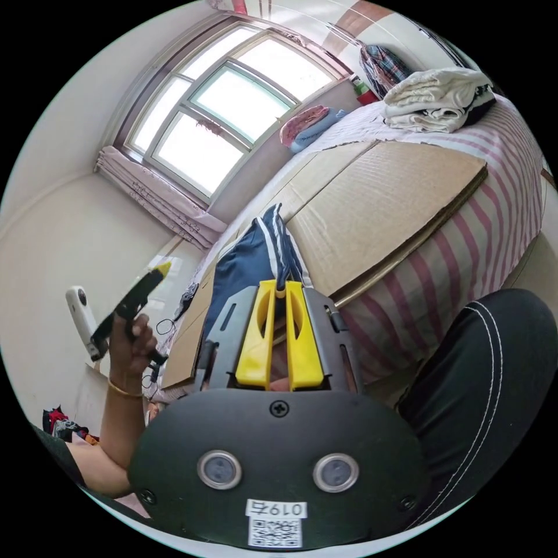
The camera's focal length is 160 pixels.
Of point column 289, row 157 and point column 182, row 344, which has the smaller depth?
Point column 182, row 344
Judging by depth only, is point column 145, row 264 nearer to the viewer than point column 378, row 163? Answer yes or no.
No
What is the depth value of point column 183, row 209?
8.7 feet
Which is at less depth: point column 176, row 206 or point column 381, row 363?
Point column 381, row 363
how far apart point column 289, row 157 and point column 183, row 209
7.2 feet
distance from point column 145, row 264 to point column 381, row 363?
10.6 feet
